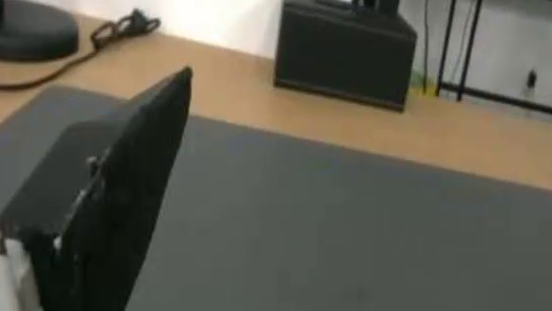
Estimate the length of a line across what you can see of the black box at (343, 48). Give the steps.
Physical size ≈ 19.7 cm
Endpoints: (278, 35), (411, 62)
Size in the image = √((411 − 278)² + (62 − 35)²) = 136 px
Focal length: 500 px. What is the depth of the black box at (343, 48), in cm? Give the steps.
Depth = focal length × physical size / size in the image = 500 × 19.7 / 136 = 72.4 cm
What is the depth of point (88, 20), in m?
0.781
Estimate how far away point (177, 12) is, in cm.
81.8
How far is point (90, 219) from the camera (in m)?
0.084
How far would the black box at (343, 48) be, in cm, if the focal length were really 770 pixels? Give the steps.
Depth = focal length × physical size / size in the image = 770 × 19.7 / 136 = 111.5 cm
